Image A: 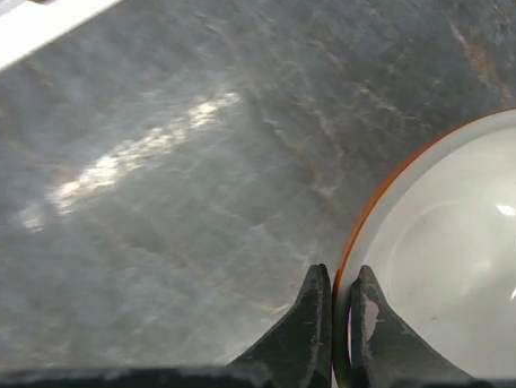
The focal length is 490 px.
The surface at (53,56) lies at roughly 242mm from the camera.
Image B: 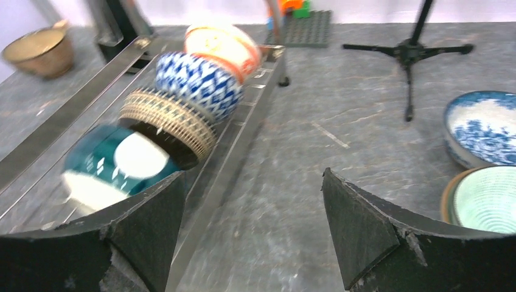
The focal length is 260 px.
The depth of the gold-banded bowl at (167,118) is 253mm.
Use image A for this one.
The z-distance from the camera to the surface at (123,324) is 263mm.
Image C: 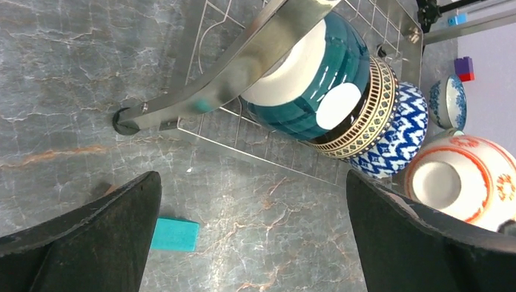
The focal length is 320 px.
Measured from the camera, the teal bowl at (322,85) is 229mm away.
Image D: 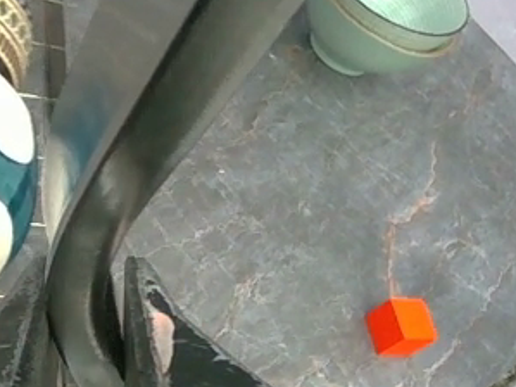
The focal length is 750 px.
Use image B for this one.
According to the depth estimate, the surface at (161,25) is 672mm from the camera.
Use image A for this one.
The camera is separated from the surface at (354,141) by 243mm.
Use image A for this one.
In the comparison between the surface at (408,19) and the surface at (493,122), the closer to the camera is the surface at (493,122).
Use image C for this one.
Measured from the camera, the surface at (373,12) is 538mm away.
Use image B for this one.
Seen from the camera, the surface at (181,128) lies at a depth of 258mm.
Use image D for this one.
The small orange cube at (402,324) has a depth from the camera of 446mm.
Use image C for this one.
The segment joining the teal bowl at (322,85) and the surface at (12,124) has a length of 218mm.
